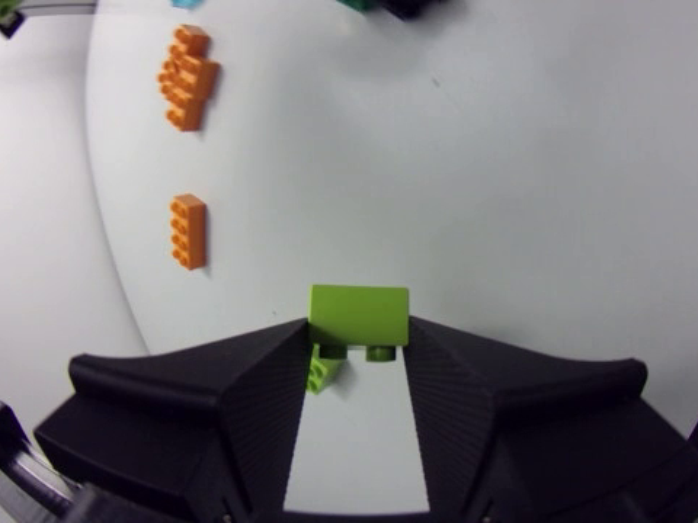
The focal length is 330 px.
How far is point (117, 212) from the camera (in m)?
0.48
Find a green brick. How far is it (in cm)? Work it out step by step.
Position in the image: (359, 314)
Edges: (309, 315), (407, 315)
Apparent size = 407 - 309 = 98 px
Real size ~ 3.2 cm
Depth = focal length * real size / apparent size = 330 * 3.2 / 98 = 10.8 cm
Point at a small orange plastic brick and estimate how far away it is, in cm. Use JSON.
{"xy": [188, 208], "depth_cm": 25.3}
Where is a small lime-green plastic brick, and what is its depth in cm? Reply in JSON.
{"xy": [323, 368], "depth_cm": 19.3}
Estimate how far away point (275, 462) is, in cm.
6.3
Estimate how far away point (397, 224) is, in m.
0.16
